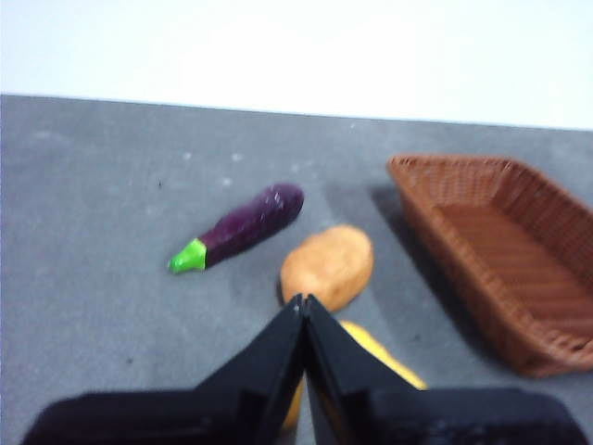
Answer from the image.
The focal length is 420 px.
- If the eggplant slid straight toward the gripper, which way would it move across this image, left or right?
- right
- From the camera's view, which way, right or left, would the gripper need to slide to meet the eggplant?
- left
